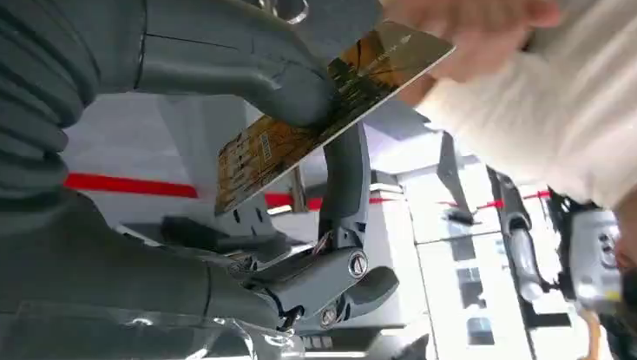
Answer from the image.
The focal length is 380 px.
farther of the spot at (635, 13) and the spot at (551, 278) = spot at (551, 278)
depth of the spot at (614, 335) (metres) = 1.4
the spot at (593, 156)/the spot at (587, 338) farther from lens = spot at (587, 338)
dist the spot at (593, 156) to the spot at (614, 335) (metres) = 1.3
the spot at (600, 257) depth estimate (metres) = 1.3
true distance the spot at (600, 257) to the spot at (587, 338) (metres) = 0.3
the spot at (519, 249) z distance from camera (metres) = 1.6
